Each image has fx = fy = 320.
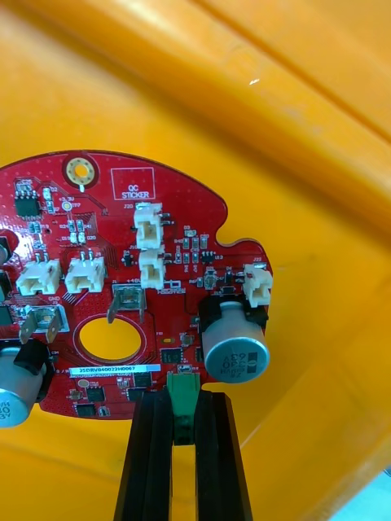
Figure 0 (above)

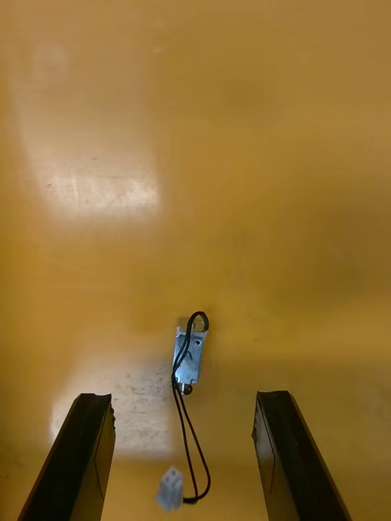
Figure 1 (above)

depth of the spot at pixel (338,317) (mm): 119
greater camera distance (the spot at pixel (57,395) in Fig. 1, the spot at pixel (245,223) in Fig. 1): spot at pixel (57,395) in Fig. 1
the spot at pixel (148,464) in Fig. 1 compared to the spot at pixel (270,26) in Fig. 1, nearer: spot at pixel (270,26) in Fig. 1
